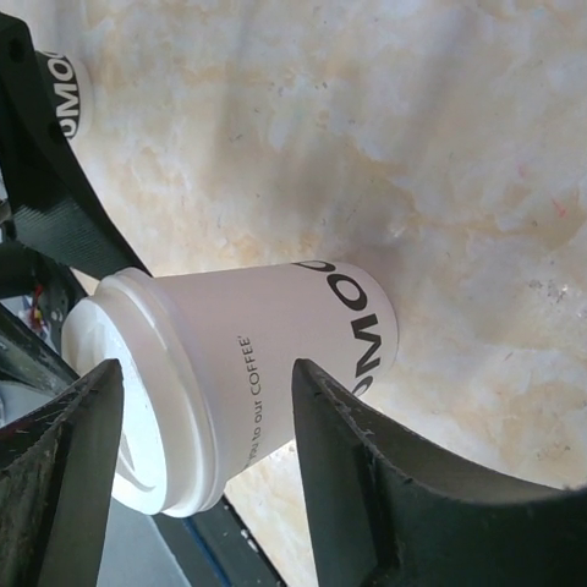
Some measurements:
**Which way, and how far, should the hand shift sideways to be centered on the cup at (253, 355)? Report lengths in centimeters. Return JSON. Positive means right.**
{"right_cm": 1.4}

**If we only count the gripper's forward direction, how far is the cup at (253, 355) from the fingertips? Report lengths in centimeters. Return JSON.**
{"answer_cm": 1.5}

